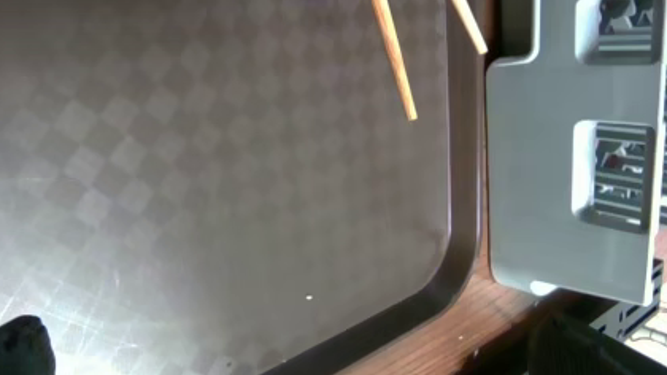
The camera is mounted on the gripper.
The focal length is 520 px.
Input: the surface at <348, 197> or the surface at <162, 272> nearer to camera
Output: surface at <162, 272>
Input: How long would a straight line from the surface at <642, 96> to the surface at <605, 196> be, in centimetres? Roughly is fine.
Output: 6
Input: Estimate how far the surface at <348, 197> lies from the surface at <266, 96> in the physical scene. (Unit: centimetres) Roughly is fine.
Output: 8
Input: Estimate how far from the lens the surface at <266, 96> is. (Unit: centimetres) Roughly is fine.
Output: 24
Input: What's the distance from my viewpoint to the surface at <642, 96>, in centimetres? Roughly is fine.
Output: 29
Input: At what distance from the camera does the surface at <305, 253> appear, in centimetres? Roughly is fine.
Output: 27
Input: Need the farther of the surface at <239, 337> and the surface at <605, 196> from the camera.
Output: surface at <605, 196>
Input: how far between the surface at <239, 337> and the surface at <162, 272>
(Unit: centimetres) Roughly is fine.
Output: 6
